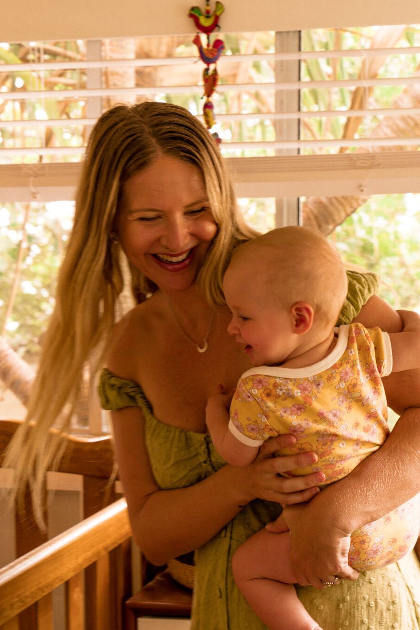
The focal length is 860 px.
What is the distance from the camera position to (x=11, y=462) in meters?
1.81

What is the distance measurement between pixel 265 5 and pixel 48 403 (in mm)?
1377

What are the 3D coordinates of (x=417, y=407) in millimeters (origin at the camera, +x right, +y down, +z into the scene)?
(279, 125, 1174)

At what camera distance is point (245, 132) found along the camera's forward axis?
251cm

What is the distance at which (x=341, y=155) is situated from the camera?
2332 millimetres

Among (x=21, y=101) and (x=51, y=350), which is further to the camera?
(x=21, y=101)

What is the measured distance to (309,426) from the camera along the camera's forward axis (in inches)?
44.4

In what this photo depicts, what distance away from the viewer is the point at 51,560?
4.85 feet

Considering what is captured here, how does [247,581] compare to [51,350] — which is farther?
[51,350]

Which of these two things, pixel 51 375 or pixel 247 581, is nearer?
pixel 247 581

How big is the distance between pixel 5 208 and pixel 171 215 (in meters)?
1.53

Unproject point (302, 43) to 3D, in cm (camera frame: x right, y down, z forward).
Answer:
(26, -78, 248)

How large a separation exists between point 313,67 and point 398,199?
46cm

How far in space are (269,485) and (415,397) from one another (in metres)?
0.23

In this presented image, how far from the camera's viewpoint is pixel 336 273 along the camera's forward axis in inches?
44.7

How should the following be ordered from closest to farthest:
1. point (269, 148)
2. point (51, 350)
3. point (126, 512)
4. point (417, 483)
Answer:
point (417, 483) < point (51, 350) < point (126, 512) < point (269, 148)

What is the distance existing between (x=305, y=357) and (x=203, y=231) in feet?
0.80

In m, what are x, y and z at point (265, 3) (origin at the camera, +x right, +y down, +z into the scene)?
(0.15, -0.83, 2.32)

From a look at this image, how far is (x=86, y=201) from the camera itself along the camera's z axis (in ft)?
4.32

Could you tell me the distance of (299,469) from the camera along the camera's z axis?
1135 millimetres

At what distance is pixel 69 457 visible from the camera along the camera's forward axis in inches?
90.9

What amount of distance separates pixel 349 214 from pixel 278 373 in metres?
1.44

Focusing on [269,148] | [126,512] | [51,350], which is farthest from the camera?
[269,148]
